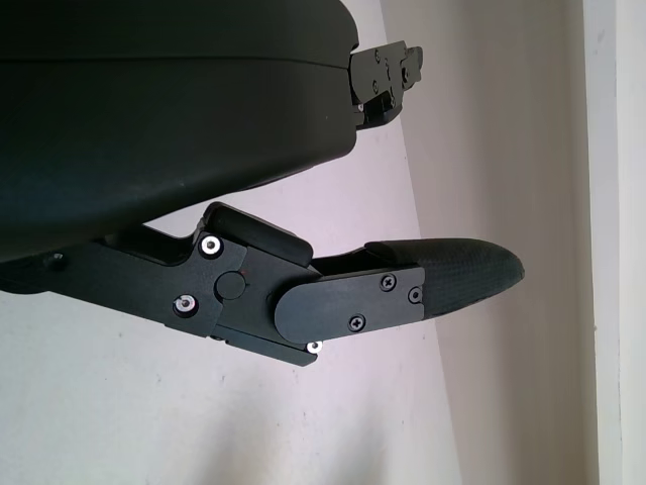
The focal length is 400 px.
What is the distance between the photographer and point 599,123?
312mm

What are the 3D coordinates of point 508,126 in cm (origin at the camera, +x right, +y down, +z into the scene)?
(17.1, -10.3, 36.2)

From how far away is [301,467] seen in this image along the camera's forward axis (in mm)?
221

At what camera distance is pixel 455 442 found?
492 mm

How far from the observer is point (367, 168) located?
1.057ft

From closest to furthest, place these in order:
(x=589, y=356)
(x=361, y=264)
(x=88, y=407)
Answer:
(x=361, y=264) < (x=88, y=407) < (x=589, y=356)

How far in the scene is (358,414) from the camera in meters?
0.275

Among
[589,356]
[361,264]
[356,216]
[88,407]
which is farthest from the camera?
[589,356]

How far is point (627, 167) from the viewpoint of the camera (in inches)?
12.63

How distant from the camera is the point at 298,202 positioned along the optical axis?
0.241m

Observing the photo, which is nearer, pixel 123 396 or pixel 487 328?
pixel 123 396

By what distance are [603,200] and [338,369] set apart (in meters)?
0.266

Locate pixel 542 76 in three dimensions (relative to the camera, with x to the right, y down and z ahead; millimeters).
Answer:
(188, -138, 334)

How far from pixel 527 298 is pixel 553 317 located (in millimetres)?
31

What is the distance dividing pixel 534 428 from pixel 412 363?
0.231 meters

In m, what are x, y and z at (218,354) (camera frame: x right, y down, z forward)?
(-0.047, 0.053, 0.181)

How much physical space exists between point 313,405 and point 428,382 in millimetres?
192

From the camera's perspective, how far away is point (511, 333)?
1.414 ft

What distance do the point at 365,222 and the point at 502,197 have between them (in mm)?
163

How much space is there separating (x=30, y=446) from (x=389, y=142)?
1.053 feet

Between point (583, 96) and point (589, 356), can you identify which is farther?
point (589, 356)

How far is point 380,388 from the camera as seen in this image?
303 millimetres
